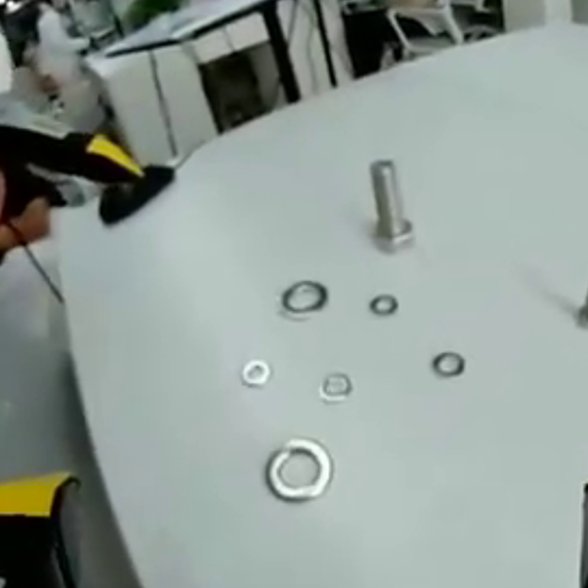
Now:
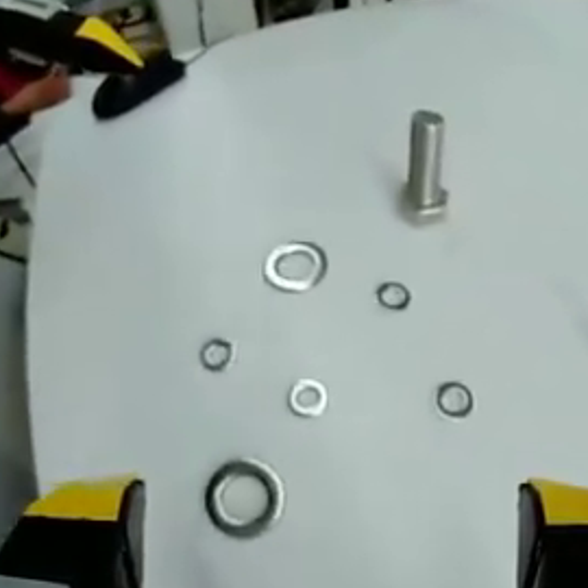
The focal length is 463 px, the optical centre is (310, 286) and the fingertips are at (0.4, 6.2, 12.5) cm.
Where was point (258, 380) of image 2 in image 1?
[291, 384]
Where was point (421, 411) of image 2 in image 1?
[425, 377]
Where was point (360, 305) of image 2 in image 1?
[360, 317]
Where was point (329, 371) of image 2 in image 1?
[348, 365]
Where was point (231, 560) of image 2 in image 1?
[297, 523]
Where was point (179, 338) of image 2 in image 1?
[220, 370]
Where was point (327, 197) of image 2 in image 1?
[314, 245]
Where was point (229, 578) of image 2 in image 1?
[298, 536]
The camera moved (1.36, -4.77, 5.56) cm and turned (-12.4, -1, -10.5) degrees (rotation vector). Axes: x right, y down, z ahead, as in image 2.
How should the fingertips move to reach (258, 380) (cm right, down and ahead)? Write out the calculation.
Match in image 1: (291, 384)
Lens distortion: small
Without the rotation = (291, 384) rotated by (12.4, 1, 10.5) degrees = (291, 279)
Parallax in y = 279 - 380 = -101 px
Pixels from centre = 279 - 286 = -7 px
Depth = (focal length * move down - pixels from centre * move ahead) / parallax = (463 * (-4.77) - (-7) * 5.56) / (-101) = (-2208.51 - (-38.92)) / (-101) = -2169.59 / (-101) = 21.5 cm
Right of the camera = (x - centre x) * depth / focal length = (258 - 310) * 21.5 / 463 = -2.4 cm
Down from the camera = (y - centre y) * depth / focal length = (380 - 286) * 21.5 / 463 = 4.4 cm
Offset = (right, down, depth) - fingertips = (-2.4, 4.4, 21.5) - (0.4, 6.2, 12.5) = (-2.8, -1.8, 9.0) cm
Between the fingers? no
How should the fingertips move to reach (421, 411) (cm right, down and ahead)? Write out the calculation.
Match in image 1: (425, 377)
Lens distortion: small
Without the rotation = (425, 377) rotated by (12.4, 1, 10.5) degrees = (422, 296)
Parallax in y = 296 - 411 = -115 px
Pixels from centre = 296 - 286 = 10 px
Depth = (focal length * move down - pixels from centre * move ahead) / parallax = (463 * (-4.77) - 10 * 5.56) / (-115) = (-2208.51 - 55.6) / (-115) = -2264.11 / (-115) = 19.7 cm
Right of the camera ≈ 4.9 cm
Down from the camera ≈ 5.6 cm
Offset = (right, down, depth) - fingertips = (4.9, 5.6, 19.7) - (0.4, 6.2, 12.5) = (4.5, -0.6, 7.2) cm
Between the fingers? no
